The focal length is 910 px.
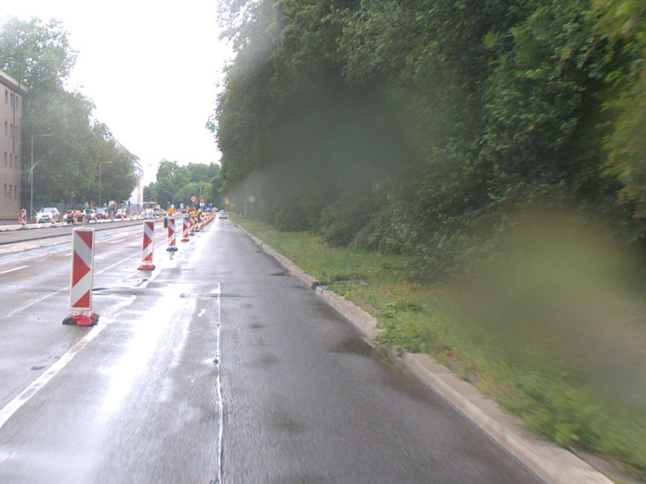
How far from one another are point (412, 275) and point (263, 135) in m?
47.6

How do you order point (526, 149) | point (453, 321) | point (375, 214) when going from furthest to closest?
point (375, 214)
point (526, 149)
point (453, 321)

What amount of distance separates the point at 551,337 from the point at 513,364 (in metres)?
1.70

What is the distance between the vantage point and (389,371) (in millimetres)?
10113

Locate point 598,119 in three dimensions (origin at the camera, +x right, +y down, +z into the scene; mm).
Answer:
(4091, -1753, 14001)

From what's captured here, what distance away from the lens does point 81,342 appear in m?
10.5

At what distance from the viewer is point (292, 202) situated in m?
57.8

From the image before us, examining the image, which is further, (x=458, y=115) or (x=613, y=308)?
(x=458, y=115)

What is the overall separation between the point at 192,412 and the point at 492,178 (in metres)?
9.25

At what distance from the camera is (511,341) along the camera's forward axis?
9850mm

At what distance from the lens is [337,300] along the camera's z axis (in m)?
15.7

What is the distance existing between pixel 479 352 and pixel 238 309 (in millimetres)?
6258

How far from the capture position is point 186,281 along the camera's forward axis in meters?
19.9

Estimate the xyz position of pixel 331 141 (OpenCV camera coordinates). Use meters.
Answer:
(0.29, -3.22, 30.81)

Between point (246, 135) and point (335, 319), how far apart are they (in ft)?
185

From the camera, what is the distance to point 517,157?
14205mm

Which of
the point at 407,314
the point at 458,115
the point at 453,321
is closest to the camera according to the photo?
the point at 453,321

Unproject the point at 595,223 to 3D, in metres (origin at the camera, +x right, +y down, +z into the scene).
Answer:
(3.87, -0.26, 13.44)

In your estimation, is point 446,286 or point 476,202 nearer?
point 446,286

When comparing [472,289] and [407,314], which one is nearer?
[407,314]

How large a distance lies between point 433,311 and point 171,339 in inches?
146

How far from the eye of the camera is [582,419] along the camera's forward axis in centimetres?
615

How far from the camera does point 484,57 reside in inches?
618
